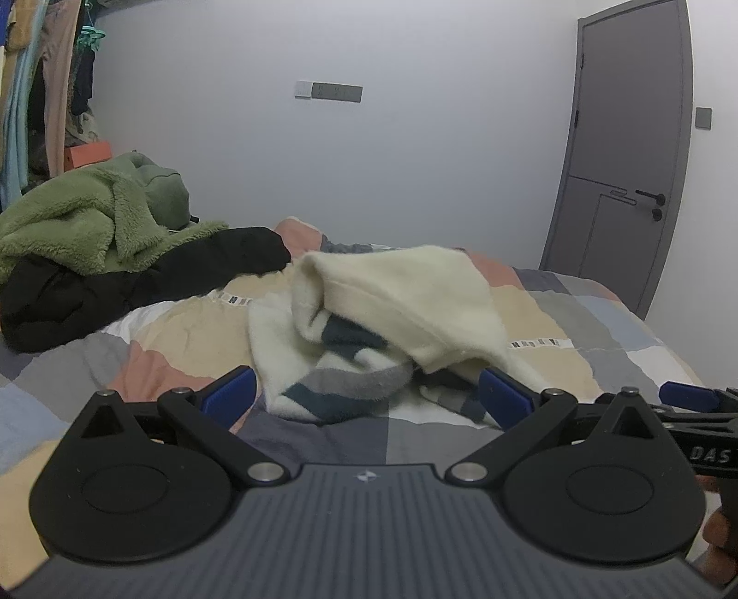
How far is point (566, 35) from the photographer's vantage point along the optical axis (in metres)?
1.379

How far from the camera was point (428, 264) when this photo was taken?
467 millimetres

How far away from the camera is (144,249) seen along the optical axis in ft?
1.892

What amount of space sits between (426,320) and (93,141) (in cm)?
205.3

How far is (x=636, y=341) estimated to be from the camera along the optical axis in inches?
24.65

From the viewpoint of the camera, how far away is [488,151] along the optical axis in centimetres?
169.2

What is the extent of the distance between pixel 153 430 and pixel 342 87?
1.783m

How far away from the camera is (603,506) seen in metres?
0.044

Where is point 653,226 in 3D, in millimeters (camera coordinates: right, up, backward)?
(1159, 290, -1084)

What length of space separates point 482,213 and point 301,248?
131.4 centimetres

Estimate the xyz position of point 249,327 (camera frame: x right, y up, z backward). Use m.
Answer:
(-0.183, -0.046, -0.498)

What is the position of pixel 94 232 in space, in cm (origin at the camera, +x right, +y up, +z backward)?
(-50.7, 11.7, -48.4)

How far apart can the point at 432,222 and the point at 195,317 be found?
150.9cm

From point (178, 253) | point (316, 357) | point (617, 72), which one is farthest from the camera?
point (617, 72)

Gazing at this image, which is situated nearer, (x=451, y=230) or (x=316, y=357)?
(x=316, y=357)

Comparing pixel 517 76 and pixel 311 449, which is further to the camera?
pixel 517 76

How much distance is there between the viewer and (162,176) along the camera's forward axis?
0.683 m

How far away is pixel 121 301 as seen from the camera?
1.627ft

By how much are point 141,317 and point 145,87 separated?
5.531 feet

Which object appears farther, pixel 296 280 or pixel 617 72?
pixel 617 72

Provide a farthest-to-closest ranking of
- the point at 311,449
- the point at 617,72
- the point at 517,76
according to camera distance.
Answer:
the point at 517,76
the point at 617,72
the point at 311,449

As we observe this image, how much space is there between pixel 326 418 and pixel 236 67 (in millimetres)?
1771

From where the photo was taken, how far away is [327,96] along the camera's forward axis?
4.994 feet
